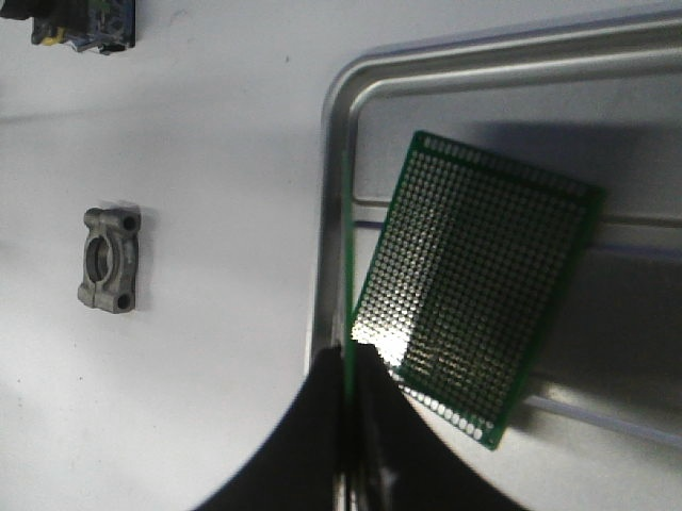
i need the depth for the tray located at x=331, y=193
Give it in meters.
0.183 m.
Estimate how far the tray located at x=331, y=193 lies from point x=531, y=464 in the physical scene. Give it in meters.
0.103 m.
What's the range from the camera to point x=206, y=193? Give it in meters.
0.238 m.
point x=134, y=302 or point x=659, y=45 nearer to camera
Point x=659, y=45.
